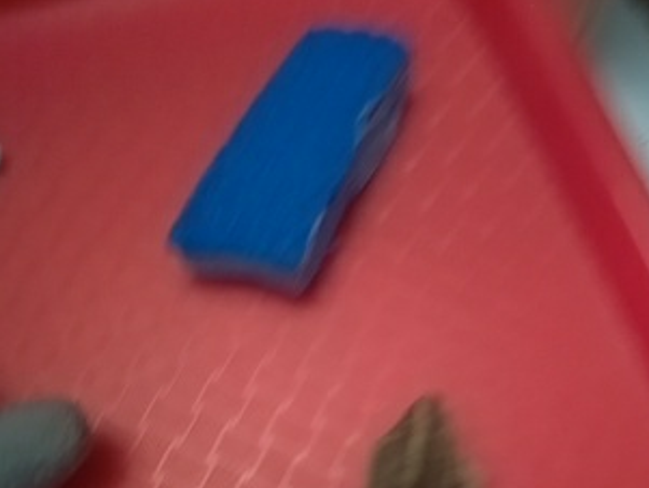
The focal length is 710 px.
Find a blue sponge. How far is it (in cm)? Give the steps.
Location: (309, 143)
Edges: (239, 122), (356, 191)
Span in the image = sqrt((356 - 239)**2 + (191 - 122)**2) = 136 px
Real span ~ 3.1 cm
Distance from the camera = focal length * real span / span in the image = 710 * 3.1 / 136 = 16.2 cm
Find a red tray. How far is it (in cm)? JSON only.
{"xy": [505, 277], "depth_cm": 17.6}
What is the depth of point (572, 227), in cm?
18.3
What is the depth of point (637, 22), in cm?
21.6
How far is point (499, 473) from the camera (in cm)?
15.9
